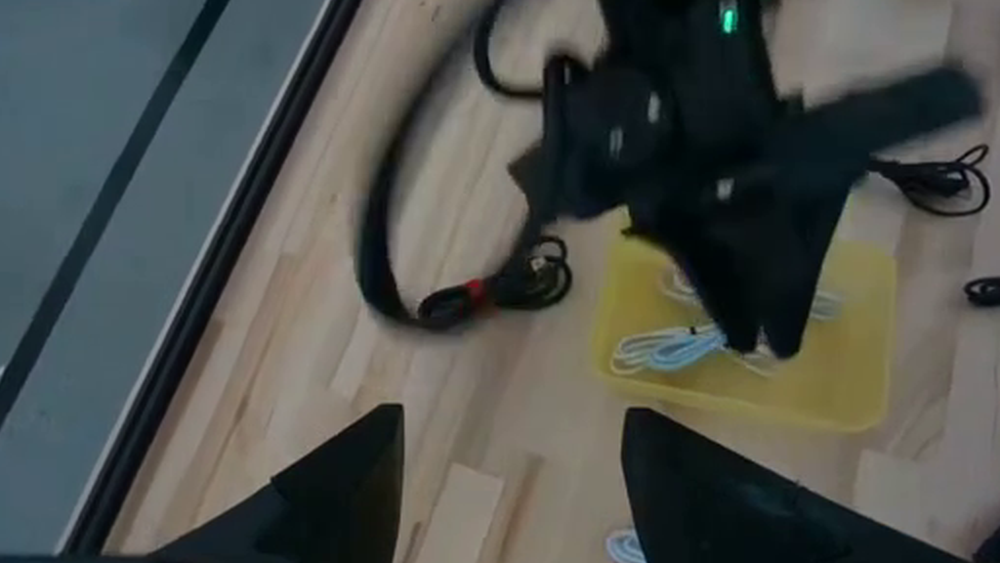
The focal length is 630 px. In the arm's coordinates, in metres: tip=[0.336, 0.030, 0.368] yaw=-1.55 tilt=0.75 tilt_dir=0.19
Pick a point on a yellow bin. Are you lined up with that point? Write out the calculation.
Yellow bin: pixel (825, 388)
Where the gripper would land, going straight down: (565, 553)
Gap right in the picture ~ 0.198 m
Gap up in the picture ~ 0.112 m
Picture right, in the arm's axes = (cos(yaw), sin(yaw)) = (cos(-1.55), sin(-1.55)) = (0.021, -1.000)
Picture up, in the arm's axes = (-sin(yaw), cos(yaw)) = (1.000, 0.021)
Move = gap right * picture right + gap up * picture up = 0.198 * (0.021, -1.000) + 0.112 * (1.000, 0.021) = (0.116, -0.196) m
Target = tip + move = (0.336, 0.030) + (0.116, -0.196) = (0.452, -0.166) m
Length of the move = sqrt(0.116**2 + (-0.196)**2) = 0.228 m
Lined up (within 0.02 m)? 0.228 >= 0.02, so no
